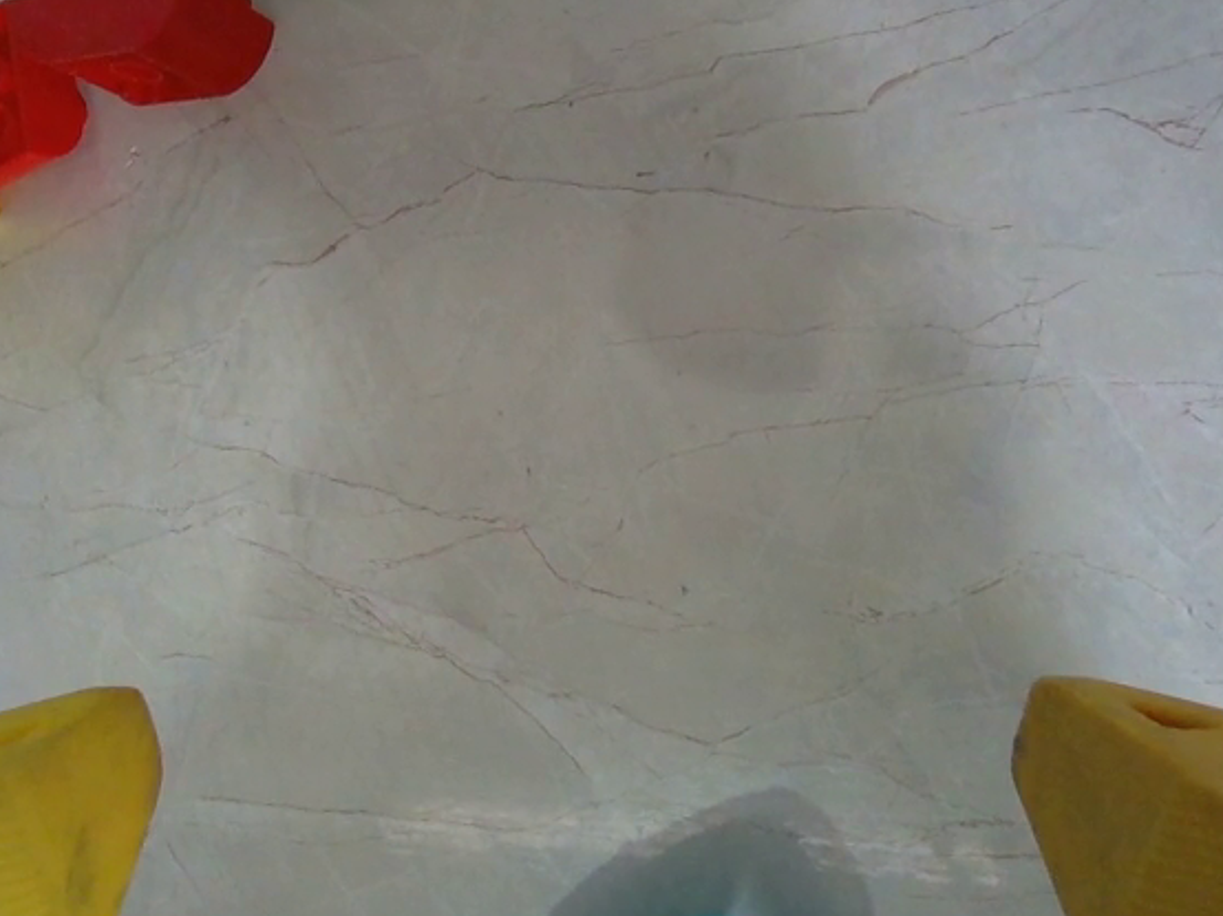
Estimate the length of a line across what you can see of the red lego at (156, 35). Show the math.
Actual span ≈ 5.8 cm
Edge pixels: (38, 59), (259, 15)
Span in the image = √((259 - 38)² + (59 - 15)²) = 225 px
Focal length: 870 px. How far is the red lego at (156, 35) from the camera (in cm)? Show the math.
Depth = focal length × actual span / span in the image = 870 × 5.8 / 225 = 22.4 cm
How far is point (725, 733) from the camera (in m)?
0.182
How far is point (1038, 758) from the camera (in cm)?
9.0
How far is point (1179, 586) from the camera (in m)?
0.154
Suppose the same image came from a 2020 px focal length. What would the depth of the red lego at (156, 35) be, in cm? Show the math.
Depth = focal length × actual span / span in the image = 2020 × 5.8 / 225 = 52.1 cm
